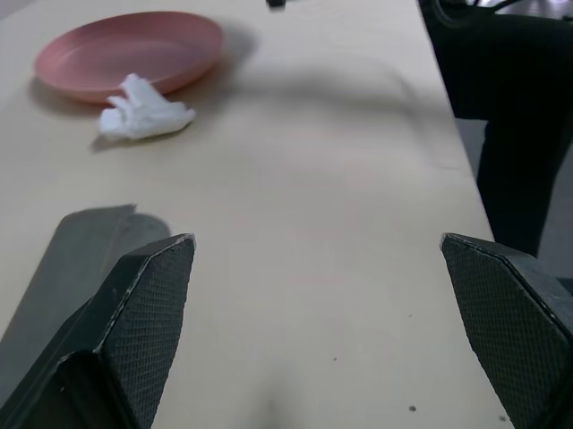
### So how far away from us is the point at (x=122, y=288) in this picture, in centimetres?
around 6.6 centimetres

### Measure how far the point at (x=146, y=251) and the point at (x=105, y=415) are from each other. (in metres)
around 0.034 metres

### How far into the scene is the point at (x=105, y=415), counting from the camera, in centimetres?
around 5.9 centimetres

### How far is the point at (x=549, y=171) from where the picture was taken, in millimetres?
around 630 millimetres

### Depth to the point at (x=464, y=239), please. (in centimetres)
around 9.3 centimetres

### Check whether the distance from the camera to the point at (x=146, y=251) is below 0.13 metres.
yes

